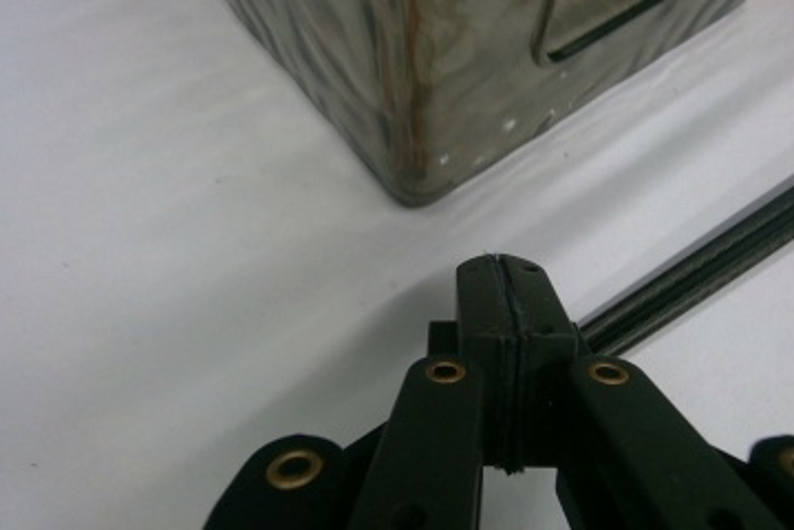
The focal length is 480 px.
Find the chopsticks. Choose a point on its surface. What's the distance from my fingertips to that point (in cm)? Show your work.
Where the fingertips would meet: pixel (497, 292), depth ≈ 11.2 cm
Chopsticks: pixel (748, 237), depth ≈ 12.9 cm
Forward = object depth - fingertip depth = 12.9 - 11.2 = 1.7 cm
Right of the fingertips ≈ 7.0 cm
Down from the fingertips ≈ -1.4 cm
Distance = √(forward² + right² + down²) = √(1.7² + 7.0² + (-1.4)²) = 7.3 cm
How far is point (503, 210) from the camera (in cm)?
13.0
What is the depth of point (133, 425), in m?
0.104
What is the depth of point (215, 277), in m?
0.118
